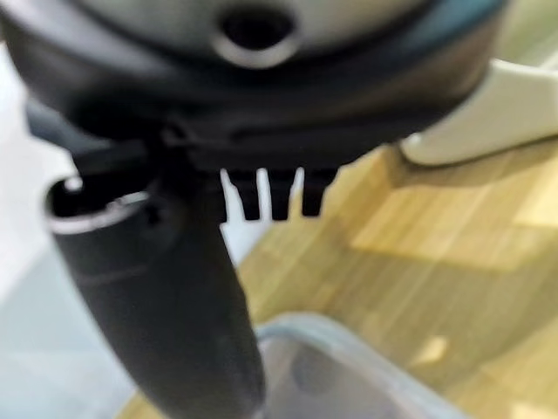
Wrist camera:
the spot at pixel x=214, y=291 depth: 0.077 m
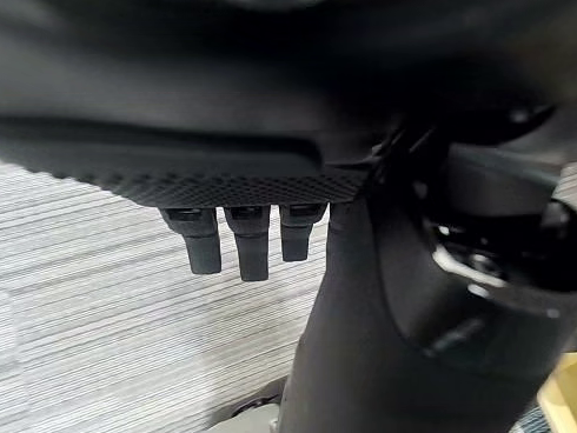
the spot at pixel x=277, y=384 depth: 0.552 m
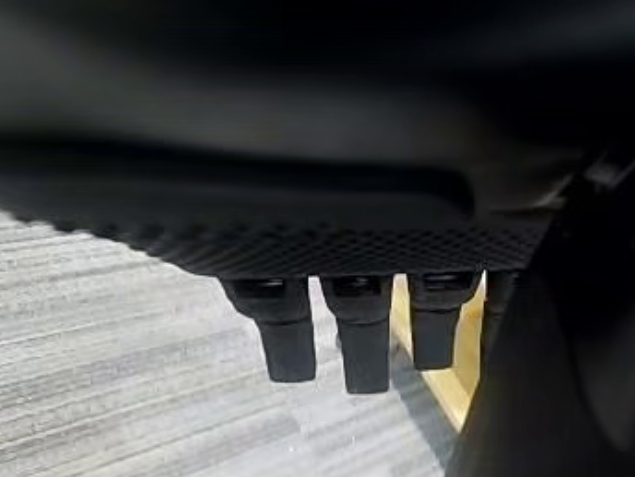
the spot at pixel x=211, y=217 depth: 0.072 m
